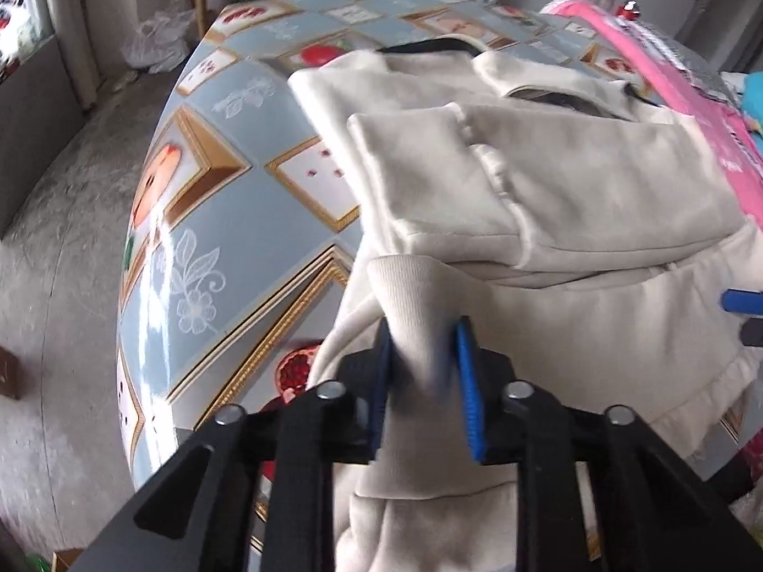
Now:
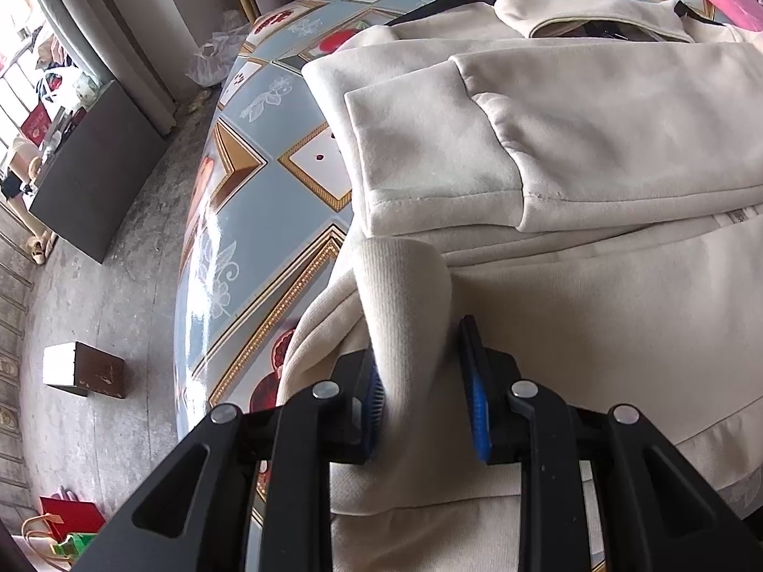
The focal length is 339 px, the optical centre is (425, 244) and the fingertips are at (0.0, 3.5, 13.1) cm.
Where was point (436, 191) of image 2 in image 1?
[461, 229]
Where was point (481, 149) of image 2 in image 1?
[486, 196]
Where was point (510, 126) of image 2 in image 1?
[505, 179]
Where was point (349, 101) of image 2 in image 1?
[356, 125]
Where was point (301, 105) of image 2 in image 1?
[286, 112]
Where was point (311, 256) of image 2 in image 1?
[311, 275]
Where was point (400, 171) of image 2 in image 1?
[416, 205]
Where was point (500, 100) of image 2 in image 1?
[497, 154]
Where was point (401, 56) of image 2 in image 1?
[395, 89]
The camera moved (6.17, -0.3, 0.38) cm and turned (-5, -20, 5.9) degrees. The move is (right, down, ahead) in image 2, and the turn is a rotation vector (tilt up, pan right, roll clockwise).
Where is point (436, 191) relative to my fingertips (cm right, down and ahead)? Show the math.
Same point in image 1: (461, 229)
Lens distortion: small
Without the rotation = (461, 229) rotated by (5, 20, -5.9) degrees = (588, 185)
Parallax in x = 588 − 436 = 152 px
Pixels from centre = 588 − 425 = 163 px
Depth = (focal length × move right − pixels from centre × move ahead) / parallax = (339 × 6.17 − 163 × 0.38) / 152 = (2091.63 − 61.94) / 152 = 2029.69 / 152 = 13.4 cm
Right of the camera = (x − centre x) × depth / focal length = (436 − 425) × 13.4 / 339 = 0.4 cm
Down from the camera = (y − centre y) × depth / focal length = (191 − 244) × 13.4 / 339 = -2.1 cm
From the fingertips = (right, down, depth) − fingertips = (0.4, -2.1, 13.4) − (0.0, 3.5, 13.1) = (0.4, -5.6, 0.3) cm
Would closing now pinch that exact spot? no
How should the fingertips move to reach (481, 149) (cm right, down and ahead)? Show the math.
Same point in image 1: (486, 196)
Lens distortion: small
Without the rotation = (486, 196) rotated by (5, 20, -5.9) degrees = (617, 143)
Parallax in x = 617 − 481 = 136 px
Pixels from centre = 617 − 425 = 192 px
Depth = (focal length × move right − pixels from centre × move ahead) / parallax = (339 × 6.17 − 192 × 0.38) / 136 = (2091.63 − 72.96) / 136 = 2018.67 / 136 = 14.8 cm
Right of the camera ≈ 2.6 cm
Down from the camera ≈ -4.3 cm
From the fingertips = (right, down, depth) − fingertips = (2.6, -4.3, 14.8) − (0.0, 3.5, 13.1) = (2.6, -7.8, 1.7) cm
Would closing now pinch that exact spot? no
